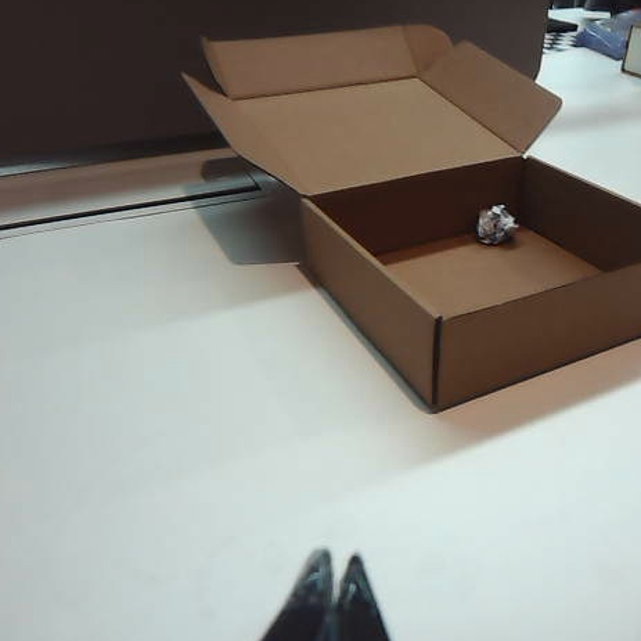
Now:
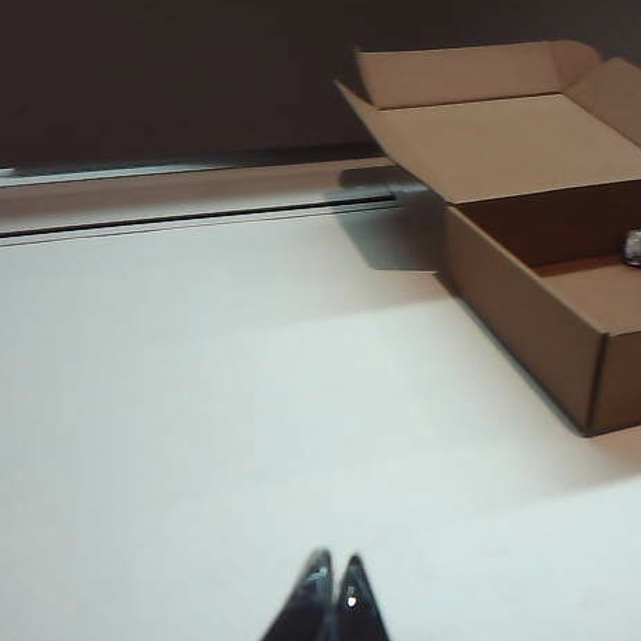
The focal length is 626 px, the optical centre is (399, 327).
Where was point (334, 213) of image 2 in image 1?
[195, 208]
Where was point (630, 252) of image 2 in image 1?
[482, 231]
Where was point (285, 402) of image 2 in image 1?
[142, 409]
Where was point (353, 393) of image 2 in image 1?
[213, 393]
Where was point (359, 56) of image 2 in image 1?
[210, 45]
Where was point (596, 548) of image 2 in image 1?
[436, 516]
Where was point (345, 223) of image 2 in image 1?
[206, 218]
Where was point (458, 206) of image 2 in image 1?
[312, 199]
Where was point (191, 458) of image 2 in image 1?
[42, 477]
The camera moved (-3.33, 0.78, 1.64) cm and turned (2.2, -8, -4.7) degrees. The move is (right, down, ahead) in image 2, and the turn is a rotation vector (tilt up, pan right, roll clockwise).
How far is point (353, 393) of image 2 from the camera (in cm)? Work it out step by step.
Same point in image 1: (213, 393)
Lens distortion: small
Without the rotation = (213, 393) rotated by (-2.2, 8, 4.7) degrees = (299, 403)
Shift in x = 299 - 353 = -54 px
Pixels from centre = 299 - 399 = -100 px
Depth = (focal length * move right - pixels from centre * move ahead) / shift = (626 * (-3.33) - (-100) * 1.64) / (-54) = (-2084.58 - (-164)) / (-54) = -1920.58 / (-54) = 35.6 cm
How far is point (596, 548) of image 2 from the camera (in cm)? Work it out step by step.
Same point in image 1: (436, 516)
Lens distortion: small
Without the rotation = (436, 516) rotated by (-2.2, 8, 4.7) degrees = (509, 552)
Shift in x = 509 - 596 = -87 px
Pixels from centre = 509 - 399 = 110 px
Depth = (focal length * move right - pixels from centre * move ahead) / shift = (626 * (-3.33) - 110 * 1.64) / (-87) = (-2084.58 - 180.4) / (-87) = -2264.98 / (-87) = 26.0 cm
